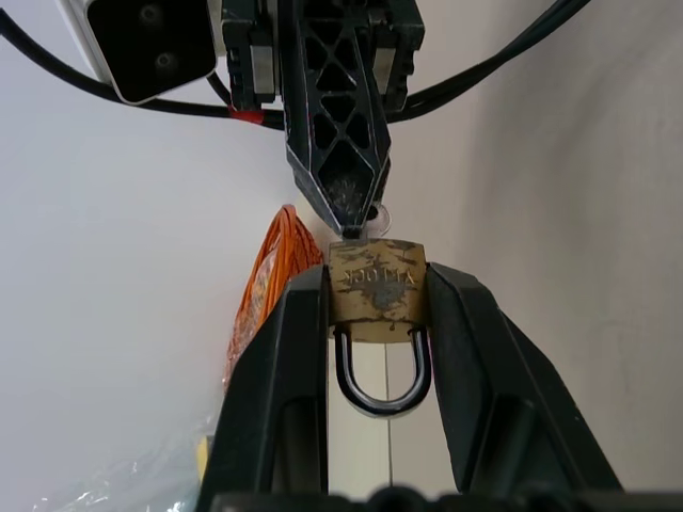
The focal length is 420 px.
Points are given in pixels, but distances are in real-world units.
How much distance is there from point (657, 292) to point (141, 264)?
0.66 metres

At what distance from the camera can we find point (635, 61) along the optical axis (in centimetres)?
19.8

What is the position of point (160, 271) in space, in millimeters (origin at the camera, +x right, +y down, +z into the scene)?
(-284, 21, 660)

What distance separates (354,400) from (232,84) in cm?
11.2

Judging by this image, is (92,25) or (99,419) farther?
(99,419)

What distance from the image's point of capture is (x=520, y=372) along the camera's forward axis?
0.06 m

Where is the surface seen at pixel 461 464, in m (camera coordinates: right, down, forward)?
(0.020, 0.035, 0.071)

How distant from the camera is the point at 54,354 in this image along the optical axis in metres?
0.57

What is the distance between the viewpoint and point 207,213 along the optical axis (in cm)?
72.0

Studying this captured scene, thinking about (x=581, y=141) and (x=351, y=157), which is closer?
(x=351, y=157)

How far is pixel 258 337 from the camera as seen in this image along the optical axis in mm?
71

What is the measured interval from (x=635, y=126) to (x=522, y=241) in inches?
2.97

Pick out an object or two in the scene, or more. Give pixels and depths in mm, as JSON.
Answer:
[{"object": "key", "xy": [376, 221], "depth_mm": 113}, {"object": "brass padlock", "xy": [376, 290], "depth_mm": 94}]

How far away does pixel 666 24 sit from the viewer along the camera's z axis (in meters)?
0.19

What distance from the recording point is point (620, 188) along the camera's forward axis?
0.613 ft

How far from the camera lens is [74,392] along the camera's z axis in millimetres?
559

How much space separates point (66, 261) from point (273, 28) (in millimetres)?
622

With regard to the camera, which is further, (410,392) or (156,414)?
(156,414)
